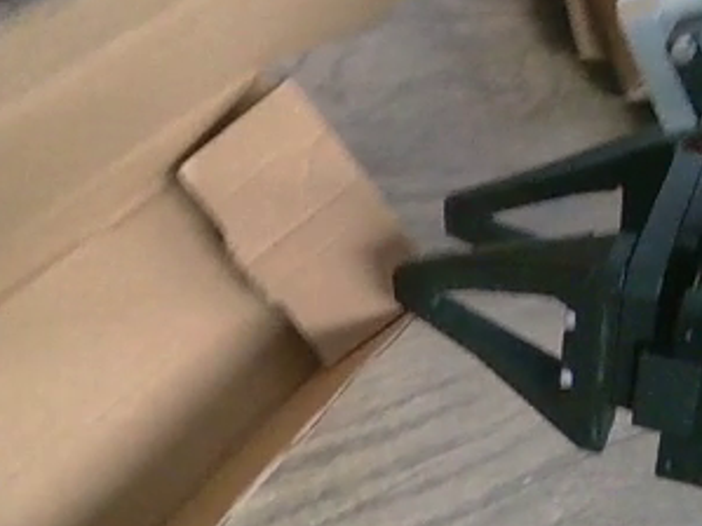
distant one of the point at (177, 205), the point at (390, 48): The point at (390, 48).
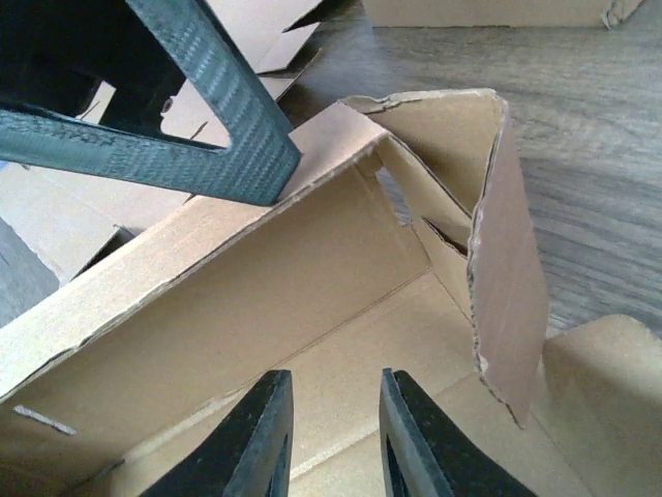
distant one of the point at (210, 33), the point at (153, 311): The point at (153, 311).
